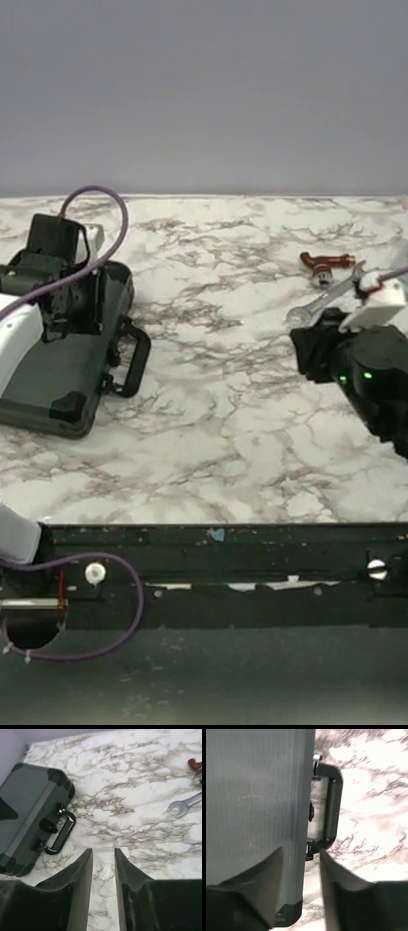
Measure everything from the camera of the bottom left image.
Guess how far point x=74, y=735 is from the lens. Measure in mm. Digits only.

692

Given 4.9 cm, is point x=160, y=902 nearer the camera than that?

Yep

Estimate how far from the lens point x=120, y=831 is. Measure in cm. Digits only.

43.8

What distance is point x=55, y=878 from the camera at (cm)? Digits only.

8.5

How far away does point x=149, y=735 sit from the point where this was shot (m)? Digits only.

0.540

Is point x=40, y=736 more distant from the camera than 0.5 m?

Yep

